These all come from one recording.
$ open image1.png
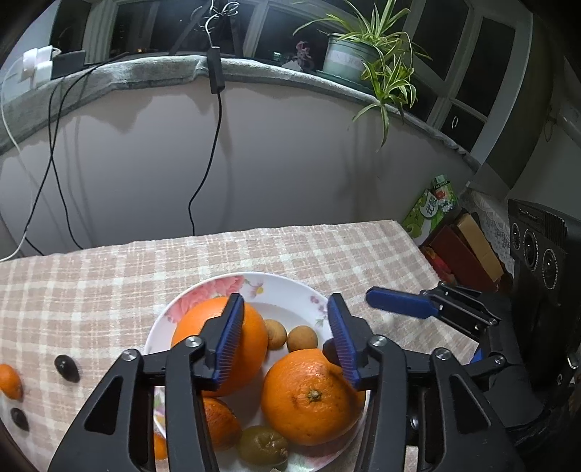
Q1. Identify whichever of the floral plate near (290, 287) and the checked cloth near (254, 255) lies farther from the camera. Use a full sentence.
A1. Of the two, the floral plate near (290, 287) and the checked cloth near (254, 255), the farther is the checked cloth.

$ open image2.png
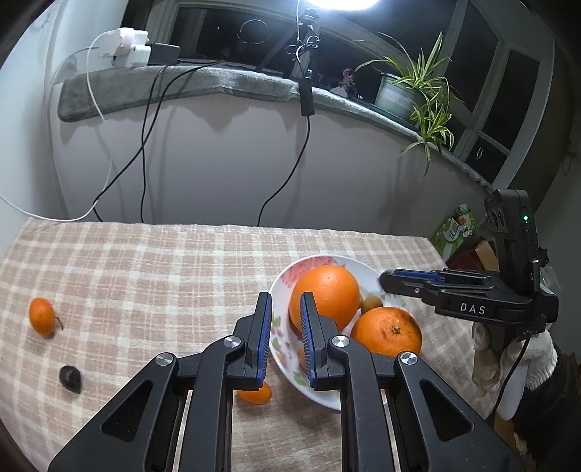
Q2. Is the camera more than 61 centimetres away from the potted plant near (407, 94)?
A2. no

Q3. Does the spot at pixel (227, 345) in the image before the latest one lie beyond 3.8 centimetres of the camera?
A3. yes

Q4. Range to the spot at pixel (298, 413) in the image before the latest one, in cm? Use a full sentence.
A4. The depth of the spot at pixel (298, 413) in the image before the latest one is 10.3 centimetres.

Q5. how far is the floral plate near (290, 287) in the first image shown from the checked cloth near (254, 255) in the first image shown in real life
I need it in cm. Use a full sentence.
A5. The distance separating the checked cloth near (254, 255) in the first image shown and the floral plate near (290, 287) in the first image shown is roughly 7.5 centimetres.

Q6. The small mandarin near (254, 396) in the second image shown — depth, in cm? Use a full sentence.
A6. Measured from the camera, the small mandarin near (254, 396) in the second image shown is 14.5 centimetres away.

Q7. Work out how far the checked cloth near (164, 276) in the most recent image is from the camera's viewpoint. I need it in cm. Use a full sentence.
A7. The image puts the checked cloth near (164, 276) in the most recent image at a depth of 21.5 centimetres.

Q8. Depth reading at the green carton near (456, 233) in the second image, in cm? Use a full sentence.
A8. The green carton near (456, 233) in the second image lies at roughly 66.3 centimetres from the camera.

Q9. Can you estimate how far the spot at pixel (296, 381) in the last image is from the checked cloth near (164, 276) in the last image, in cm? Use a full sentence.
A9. Going straight from the checked cloth near (164, 276) in the last image to the spot at pixel (296, 381) in the last image covers 17.1 centimetres.

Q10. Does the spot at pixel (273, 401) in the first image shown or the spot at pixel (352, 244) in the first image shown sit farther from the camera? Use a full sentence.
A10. Between the spot at pixel (273, 401) in the first image shown and the spot at pixel (352, 244) in the first image shown, the one lying at greater depth is the spot at pixel (352, 244) in the first image shown.

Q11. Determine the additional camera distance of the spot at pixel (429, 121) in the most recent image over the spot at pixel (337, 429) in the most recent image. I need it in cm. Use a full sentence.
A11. Measured from the camera, the spot at pixel (429, 121) in the most recent image sits behind the spot at pixel (337, 429) in the most recent image by 16.8 centimetres.

